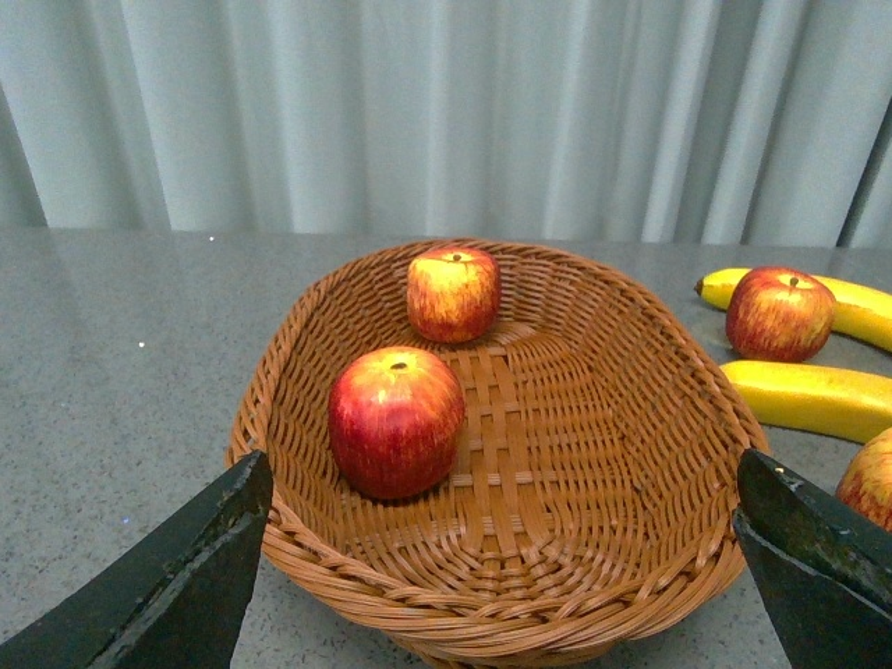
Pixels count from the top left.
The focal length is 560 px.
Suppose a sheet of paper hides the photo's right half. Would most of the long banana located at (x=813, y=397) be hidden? Yes
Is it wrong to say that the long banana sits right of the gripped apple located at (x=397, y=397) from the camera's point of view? No
